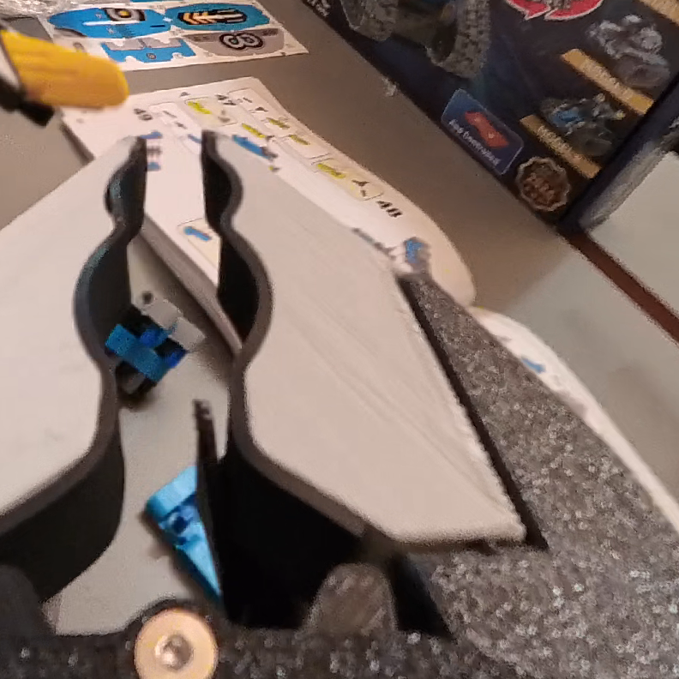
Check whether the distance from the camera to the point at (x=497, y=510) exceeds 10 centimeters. no
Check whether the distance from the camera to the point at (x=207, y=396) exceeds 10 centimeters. yes
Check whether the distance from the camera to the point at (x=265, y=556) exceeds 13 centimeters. no
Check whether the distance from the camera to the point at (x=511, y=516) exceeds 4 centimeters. yes
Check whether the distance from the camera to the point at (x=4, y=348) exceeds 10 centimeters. no
